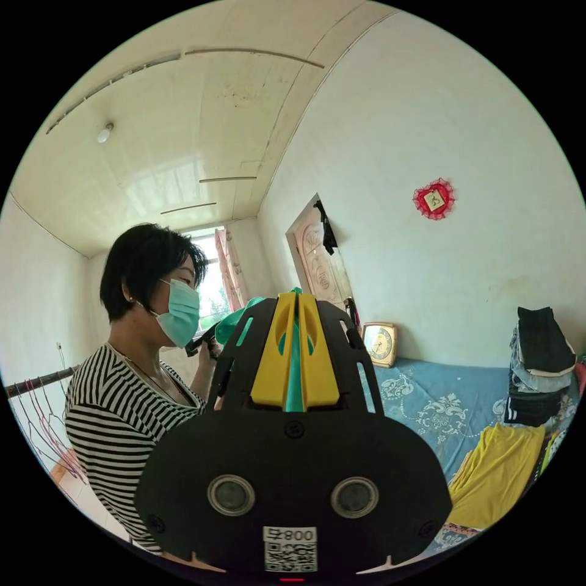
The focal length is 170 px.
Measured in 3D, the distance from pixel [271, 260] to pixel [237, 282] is 76 centimetres.
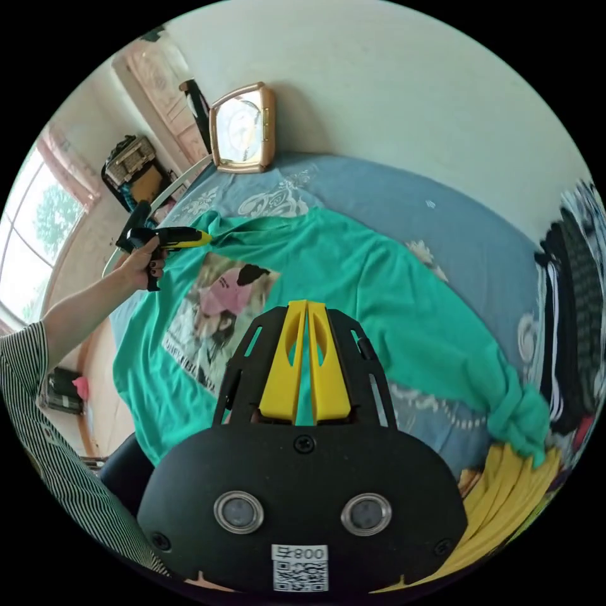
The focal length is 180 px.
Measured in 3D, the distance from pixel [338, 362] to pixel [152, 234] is 36 centimetres.
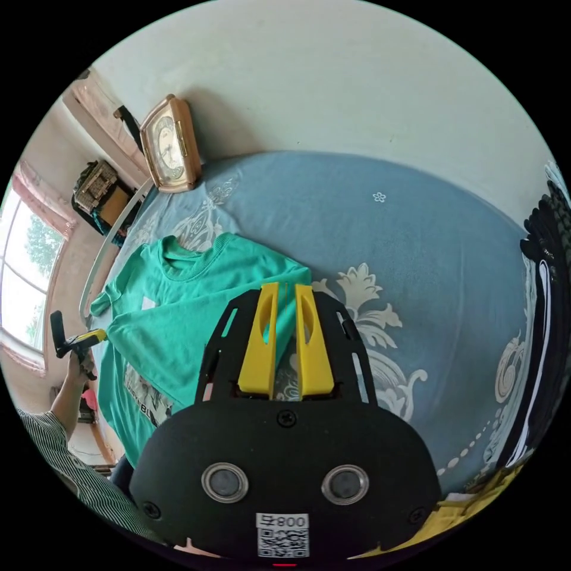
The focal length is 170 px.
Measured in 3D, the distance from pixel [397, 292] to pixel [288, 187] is 27 centimetres.
